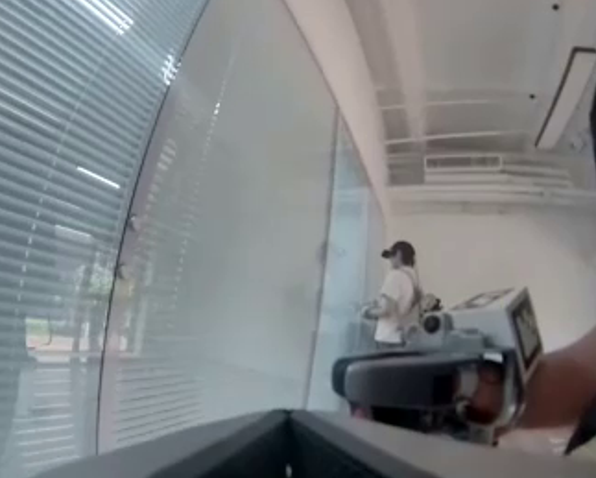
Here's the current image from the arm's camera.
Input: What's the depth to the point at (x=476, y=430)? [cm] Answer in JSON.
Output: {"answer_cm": 15.4}
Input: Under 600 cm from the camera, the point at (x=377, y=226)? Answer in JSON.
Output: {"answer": true}
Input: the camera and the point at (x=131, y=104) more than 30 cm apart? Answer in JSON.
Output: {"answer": true}
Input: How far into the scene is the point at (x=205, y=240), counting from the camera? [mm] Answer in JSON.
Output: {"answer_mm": 688}
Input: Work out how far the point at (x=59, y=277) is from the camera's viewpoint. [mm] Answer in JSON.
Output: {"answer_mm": 364}
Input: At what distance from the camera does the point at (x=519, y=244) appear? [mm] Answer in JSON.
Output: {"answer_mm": 2874}
